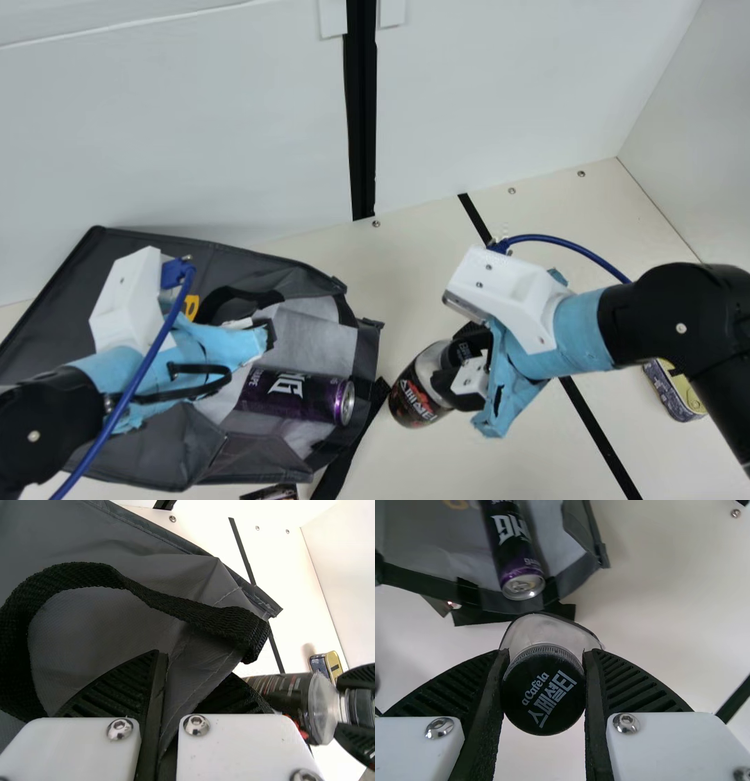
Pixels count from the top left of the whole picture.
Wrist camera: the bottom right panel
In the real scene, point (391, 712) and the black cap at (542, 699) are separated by 5 centimetres, point to point.
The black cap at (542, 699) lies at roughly 10 centimetres from the camera.
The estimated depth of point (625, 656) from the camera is 33 centimetres.
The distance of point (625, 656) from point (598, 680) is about 25 centimetres.
